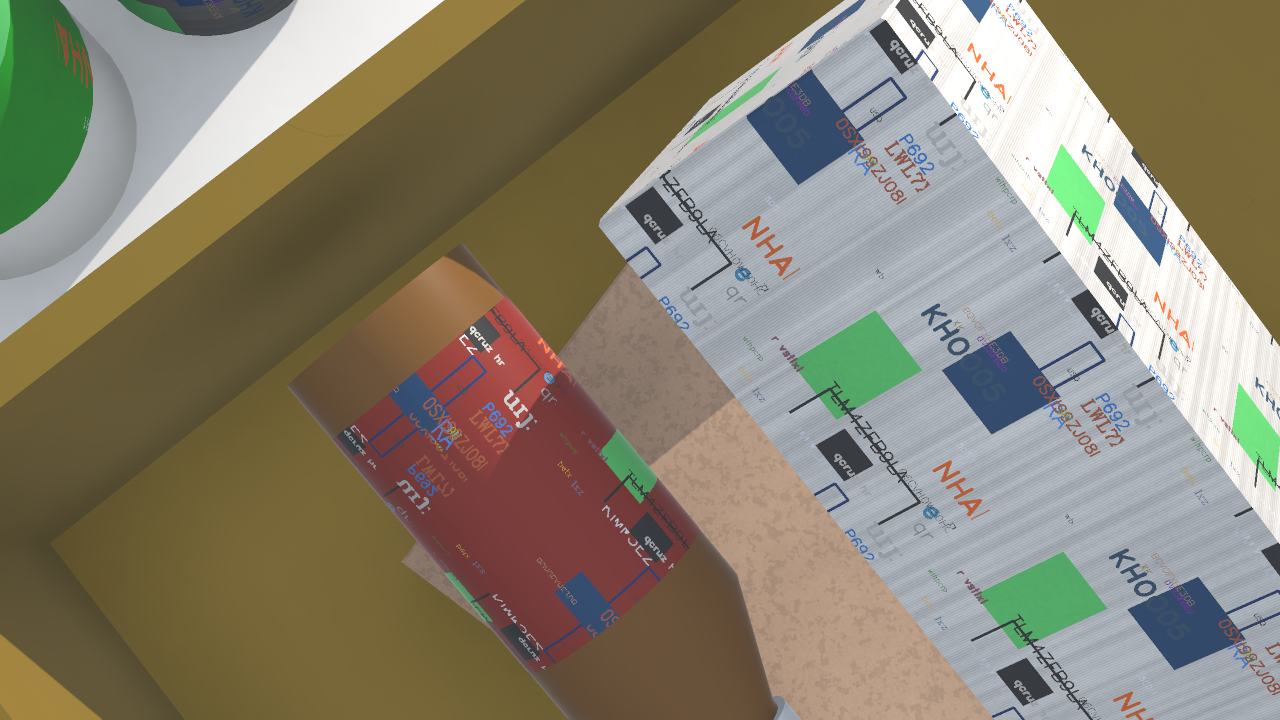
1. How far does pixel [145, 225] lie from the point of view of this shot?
~19 inches
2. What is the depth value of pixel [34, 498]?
~17 inches
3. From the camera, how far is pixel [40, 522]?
~18 inches
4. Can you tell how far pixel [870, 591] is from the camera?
~17 inches
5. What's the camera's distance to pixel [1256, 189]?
~19 inches
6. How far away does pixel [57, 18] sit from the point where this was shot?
~17 inches
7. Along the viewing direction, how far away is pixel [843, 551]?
~17 inches
